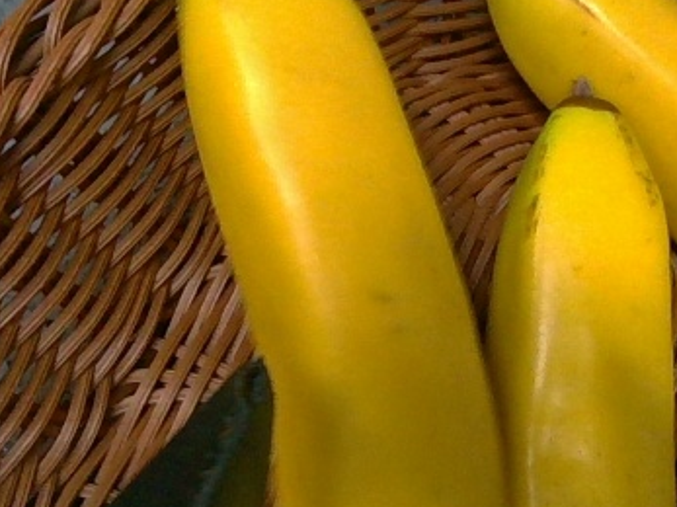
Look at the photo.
The brown wicker basket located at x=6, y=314 sits 3.5 inches from the gripper's fingertips.
